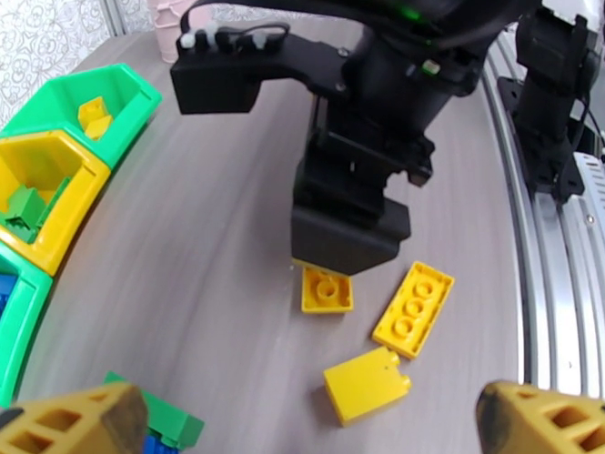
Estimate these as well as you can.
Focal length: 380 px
After rotating the photo 90 degrees clockwise, is the small yellow lego at [327, 290] higher or lower than the green lego at [160, 415]?
Answer: Lower.
With x set to the small yellow lego at [327, 290]'s center column, would img[:, :x] contain the green lego at [160, 415]'s center?
Answer: Yes.
If the photo is revealed on screen with an upward wipe, which of the small yellow lego at [327, 290] or the green lego at [160, 415] shows up first?
Answer: The green lego.
